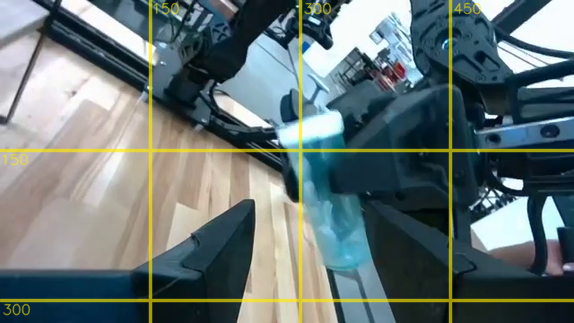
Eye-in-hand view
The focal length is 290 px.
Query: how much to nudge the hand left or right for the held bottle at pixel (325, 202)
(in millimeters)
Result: 5 millimetres right
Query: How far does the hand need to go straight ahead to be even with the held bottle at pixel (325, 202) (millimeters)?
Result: about 11 millimetres
